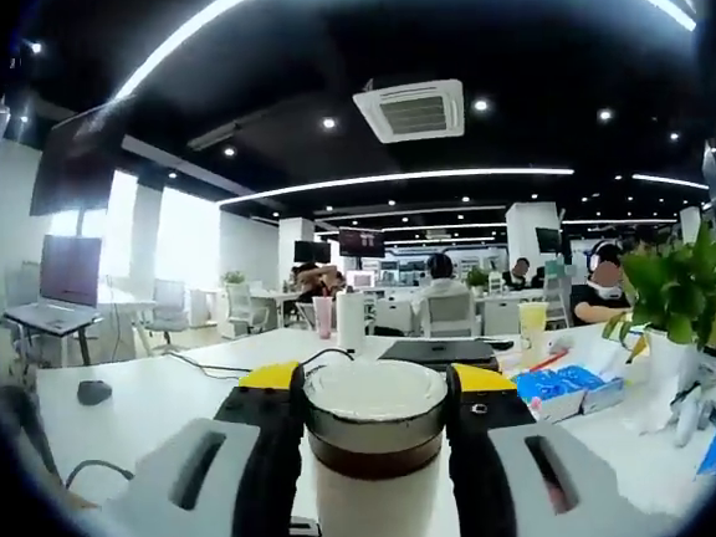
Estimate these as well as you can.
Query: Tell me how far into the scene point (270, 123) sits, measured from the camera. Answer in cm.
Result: It's roughly 278.3 cm from the lens.
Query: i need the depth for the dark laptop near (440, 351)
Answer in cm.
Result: The depth is 74.6 cm.
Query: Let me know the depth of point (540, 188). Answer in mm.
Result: Roughly 4129 mm.
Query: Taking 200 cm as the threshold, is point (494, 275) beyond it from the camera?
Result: yes
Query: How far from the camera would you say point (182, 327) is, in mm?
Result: Roughly 2556 mm.
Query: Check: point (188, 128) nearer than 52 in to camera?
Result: no
